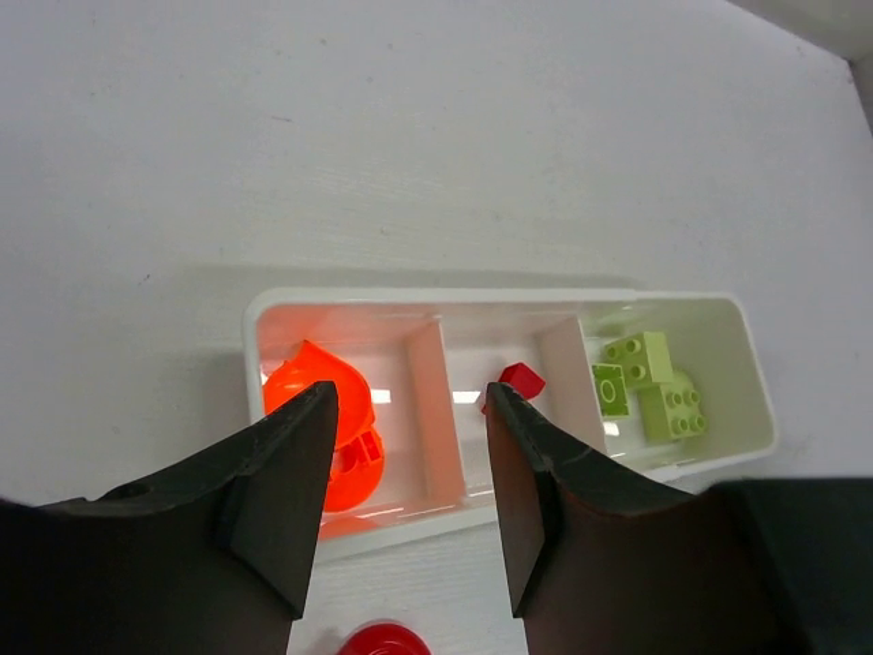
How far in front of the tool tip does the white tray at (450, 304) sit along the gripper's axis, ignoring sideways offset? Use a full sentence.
Counting only the direction the gripper points, the white tray at (450, 304) is ahead of the jaw tips by 7.7 centimetres.
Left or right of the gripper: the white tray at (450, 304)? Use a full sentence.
To reach the white tray at (450, 304), the hand has to go right.
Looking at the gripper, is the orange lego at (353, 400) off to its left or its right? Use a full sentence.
The orange lego at (353, 400) is positioned to the gripper's left.
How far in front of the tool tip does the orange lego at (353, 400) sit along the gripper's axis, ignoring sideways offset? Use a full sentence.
The axial distance from the jaws to the orange lego at (353, 400) is 4.5 centimetres.
